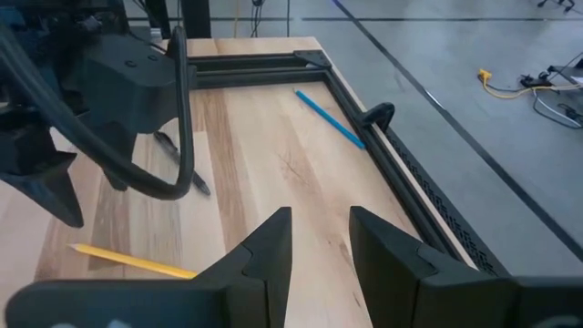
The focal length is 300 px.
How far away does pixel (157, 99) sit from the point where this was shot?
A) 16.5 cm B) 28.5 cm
A
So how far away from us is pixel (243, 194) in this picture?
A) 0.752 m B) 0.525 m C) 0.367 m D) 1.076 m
C
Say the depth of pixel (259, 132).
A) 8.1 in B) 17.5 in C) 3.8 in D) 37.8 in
B
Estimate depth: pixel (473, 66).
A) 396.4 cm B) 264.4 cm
B
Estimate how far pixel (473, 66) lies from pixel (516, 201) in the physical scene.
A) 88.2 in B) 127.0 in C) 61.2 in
C
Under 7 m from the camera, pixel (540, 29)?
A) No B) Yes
B
